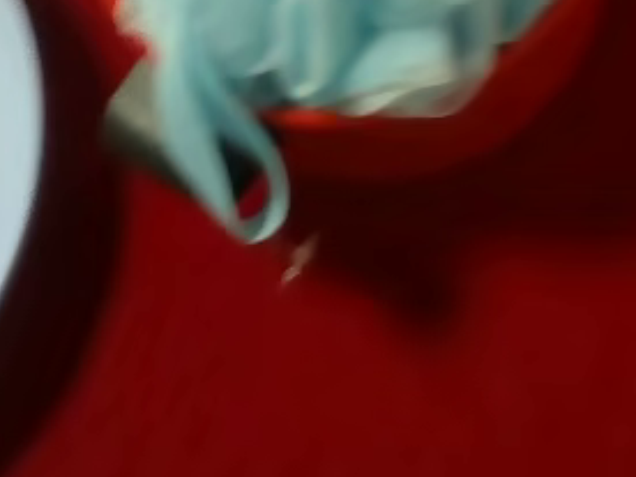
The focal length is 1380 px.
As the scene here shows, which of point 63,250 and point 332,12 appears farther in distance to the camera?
point 63,250

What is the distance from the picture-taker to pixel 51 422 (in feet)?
1.378

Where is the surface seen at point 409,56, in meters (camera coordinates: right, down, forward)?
(0.022, -0.044, 0.331)

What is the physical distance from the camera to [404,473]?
39.4cm

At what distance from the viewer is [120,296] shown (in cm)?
42.5

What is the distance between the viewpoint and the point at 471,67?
337 millimetres

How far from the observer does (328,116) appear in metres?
0.350

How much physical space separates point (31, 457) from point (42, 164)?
3.38 inches

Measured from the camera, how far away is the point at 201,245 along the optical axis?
42.3 centimetres

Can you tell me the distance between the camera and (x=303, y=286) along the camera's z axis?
414 millimetres

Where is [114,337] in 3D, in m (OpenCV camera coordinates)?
(-0.061, 0.029, 0.422)

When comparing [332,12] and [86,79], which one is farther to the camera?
[86,79]

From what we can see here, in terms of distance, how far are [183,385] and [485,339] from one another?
0.090 meters

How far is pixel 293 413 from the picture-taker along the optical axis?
0.405 m

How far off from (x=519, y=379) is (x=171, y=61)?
134 millimetres

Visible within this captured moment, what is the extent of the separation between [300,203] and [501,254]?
63 mm

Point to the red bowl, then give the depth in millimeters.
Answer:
(556,44), 364 millimeters
